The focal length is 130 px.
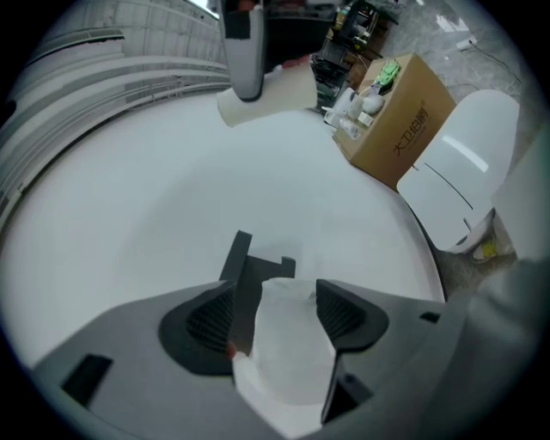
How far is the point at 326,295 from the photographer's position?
0.237 feet

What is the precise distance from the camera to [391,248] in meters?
0.37

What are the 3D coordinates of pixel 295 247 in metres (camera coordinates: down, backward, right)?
(0.067, -0.266, 0.038)

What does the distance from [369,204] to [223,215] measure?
554 mm

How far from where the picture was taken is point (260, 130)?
24.47 inches

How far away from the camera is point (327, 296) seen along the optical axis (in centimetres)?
7.1

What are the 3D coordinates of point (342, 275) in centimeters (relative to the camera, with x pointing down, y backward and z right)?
(13.4, -25.8, 14.7)

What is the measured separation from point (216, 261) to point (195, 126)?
64.3 cm

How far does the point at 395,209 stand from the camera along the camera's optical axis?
57.6 centimetres

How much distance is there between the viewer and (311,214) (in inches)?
13.33

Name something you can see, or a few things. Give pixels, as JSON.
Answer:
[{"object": "white new roll", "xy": [288, 362]}, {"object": "holder", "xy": [244, 257]}]

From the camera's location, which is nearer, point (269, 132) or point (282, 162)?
point (282, 162)

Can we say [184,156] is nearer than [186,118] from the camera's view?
Yes

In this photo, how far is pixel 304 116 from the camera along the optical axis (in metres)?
1.34

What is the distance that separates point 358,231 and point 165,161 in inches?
24.77

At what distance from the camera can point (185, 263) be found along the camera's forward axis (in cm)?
18.3

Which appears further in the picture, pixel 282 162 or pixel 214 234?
pixel 282 162

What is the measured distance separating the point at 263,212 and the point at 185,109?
1.03 metres
